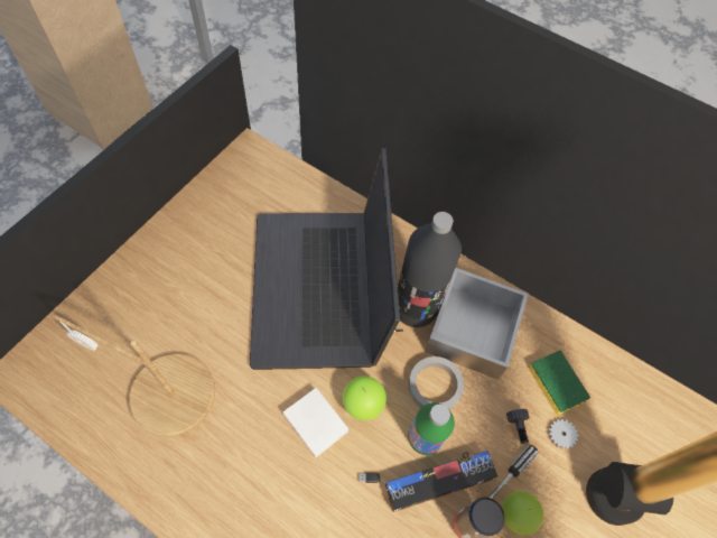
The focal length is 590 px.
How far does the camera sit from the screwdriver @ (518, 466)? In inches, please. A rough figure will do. Around 40 inches.
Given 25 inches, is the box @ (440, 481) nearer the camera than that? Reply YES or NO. NO.
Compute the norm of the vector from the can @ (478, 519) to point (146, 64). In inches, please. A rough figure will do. Around 90 inches.
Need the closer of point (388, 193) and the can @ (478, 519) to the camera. The can @ (478, 519).
